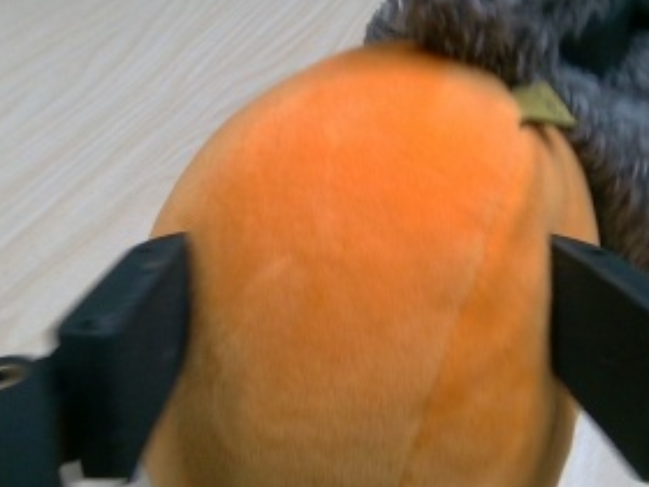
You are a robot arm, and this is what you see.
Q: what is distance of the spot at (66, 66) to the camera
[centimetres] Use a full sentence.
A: The spot at (66, 66) has a depth from the camera of 31.9 centimetres.
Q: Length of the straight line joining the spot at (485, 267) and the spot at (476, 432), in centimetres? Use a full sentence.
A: In the real scene, the spot at (485, 267) and the spot at (476, 432) are separated by 2.5 centimetres, point to point.
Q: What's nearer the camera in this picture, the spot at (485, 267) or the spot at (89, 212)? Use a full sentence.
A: Between the spot at (485, 267) and the spot at (89, 212), the one more in the foreground is the spot at (485, 267).
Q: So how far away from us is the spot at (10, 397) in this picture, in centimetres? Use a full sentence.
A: From the look of it, the spot at (10, 397) is 5.6 centimetres from the camera.
